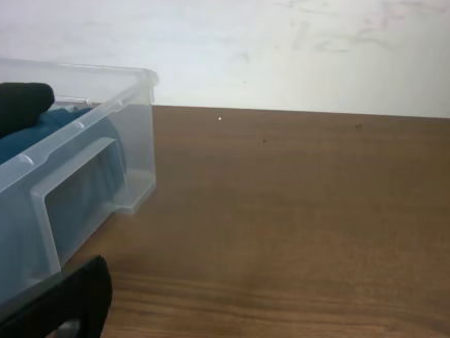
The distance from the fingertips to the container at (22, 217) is twenty-one centimetres.
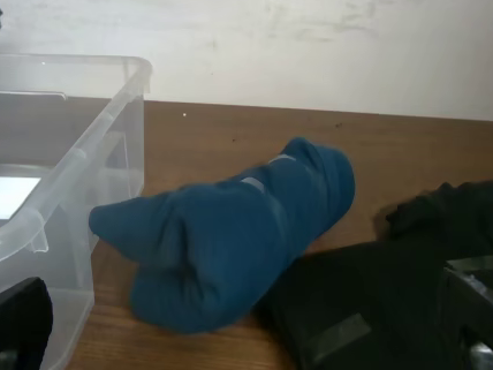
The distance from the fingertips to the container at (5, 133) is forty-three centimetres.
